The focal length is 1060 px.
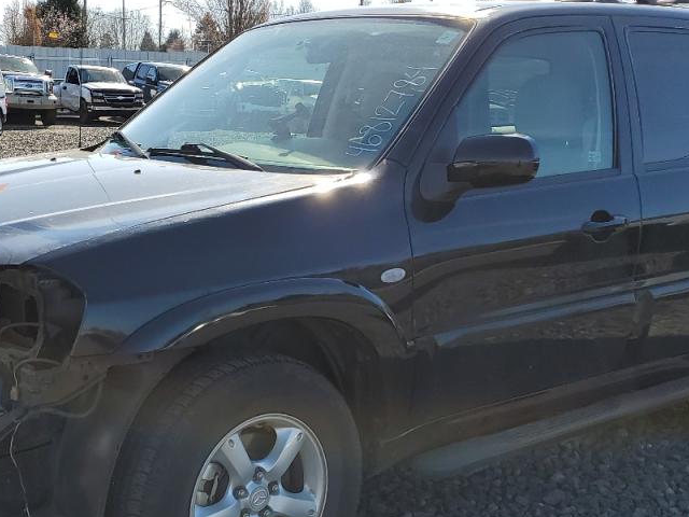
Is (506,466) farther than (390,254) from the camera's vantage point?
Yes

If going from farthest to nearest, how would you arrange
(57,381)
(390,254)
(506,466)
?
(506,466)
(390,254)
(57,381)

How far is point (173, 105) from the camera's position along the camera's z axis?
4493 mm

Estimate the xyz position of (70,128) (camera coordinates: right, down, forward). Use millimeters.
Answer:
(-7527, -3550, 29249)

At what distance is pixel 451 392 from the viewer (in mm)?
3741

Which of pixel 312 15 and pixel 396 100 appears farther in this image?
pixel 312 15

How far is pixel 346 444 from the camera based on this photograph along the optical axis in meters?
3.43

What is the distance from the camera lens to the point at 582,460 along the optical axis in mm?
4985

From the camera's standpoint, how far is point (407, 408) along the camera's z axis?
11.9 feet

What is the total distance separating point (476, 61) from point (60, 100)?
2941 cm

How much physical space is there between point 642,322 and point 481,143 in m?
1.34

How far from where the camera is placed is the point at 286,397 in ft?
10.5

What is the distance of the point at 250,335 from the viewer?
3.32 metres

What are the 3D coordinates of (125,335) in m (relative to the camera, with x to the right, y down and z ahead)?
(-0.59, 0.21, 2.86)

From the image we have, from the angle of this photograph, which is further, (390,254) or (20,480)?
(390,254)

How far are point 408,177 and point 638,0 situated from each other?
1846mm

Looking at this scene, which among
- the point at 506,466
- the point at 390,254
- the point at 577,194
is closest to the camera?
the point at 390,254

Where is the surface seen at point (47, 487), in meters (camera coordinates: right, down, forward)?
(-0.84, 0.65, 2.95)

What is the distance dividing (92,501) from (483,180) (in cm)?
166

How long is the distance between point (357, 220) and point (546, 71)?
1.21m

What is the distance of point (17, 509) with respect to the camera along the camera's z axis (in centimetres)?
296

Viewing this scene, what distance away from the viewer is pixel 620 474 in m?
4.86

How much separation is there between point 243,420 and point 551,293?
1422 mm
